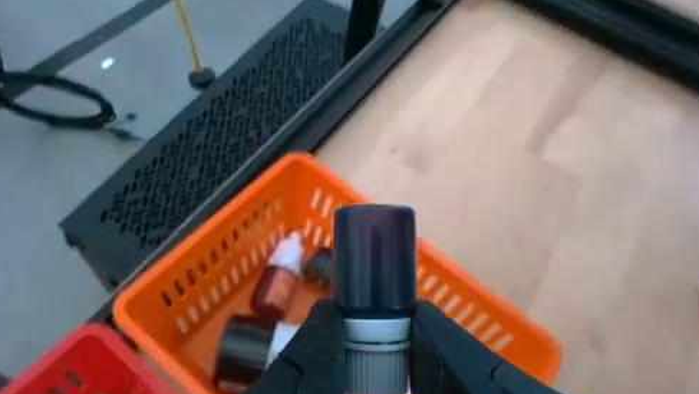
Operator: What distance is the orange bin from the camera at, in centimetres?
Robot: 20.6 cm
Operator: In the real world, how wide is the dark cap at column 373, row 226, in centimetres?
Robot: 1.7 cm
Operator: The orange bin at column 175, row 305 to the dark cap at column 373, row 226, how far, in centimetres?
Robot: 14.0 cm
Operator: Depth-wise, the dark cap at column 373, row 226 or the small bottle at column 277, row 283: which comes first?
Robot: the dark cap
